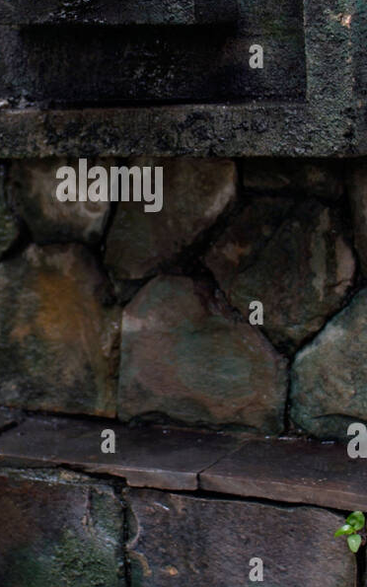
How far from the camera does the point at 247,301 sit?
2.98m

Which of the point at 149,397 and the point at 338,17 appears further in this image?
the point at 149,397

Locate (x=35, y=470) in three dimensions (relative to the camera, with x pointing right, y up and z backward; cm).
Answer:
(-32, -38, -295)

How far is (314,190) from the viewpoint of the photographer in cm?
290

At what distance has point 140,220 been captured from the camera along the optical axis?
3073mm

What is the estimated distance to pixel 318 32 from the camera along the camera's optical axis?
8.08 feet

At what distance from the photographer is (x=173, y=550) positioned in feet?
9.29

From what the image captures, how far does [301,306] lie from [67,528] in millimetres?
686

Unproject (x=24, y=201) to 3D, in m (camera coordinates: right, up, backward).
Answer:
(-0.38, 0.22, -3.21)

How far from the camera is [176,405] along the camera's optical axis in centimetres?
308

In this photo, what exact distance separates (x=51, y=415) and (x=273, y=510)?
2.36 ft

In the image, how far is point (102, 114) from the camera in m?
2.62

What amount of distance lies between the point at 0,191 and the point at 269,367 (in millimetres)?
786

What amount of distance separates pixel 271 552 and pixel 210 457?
0.80 feet

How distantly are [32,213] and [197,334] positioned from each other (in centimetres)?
51

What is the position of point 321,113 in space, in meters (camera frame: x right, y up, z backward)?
(0.25, 0.32, -2.47)

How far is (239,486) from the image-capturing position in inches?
107

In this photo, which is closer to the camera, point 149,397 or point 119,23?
point 119,23

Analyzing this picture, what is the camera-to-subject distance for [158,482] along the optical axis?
2.81 meters

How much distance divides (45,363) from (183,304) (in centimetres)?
40

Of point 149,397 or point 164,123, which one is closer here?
point 164,123
